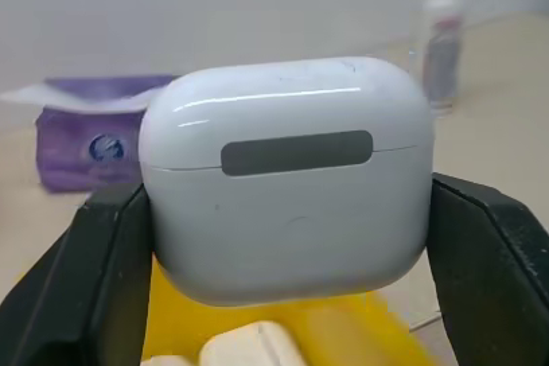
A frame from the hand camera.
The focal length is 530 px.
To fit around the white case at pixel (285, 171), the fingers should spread 4.7 cm.
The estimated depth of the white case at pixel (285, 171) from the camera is 8.4 cm.
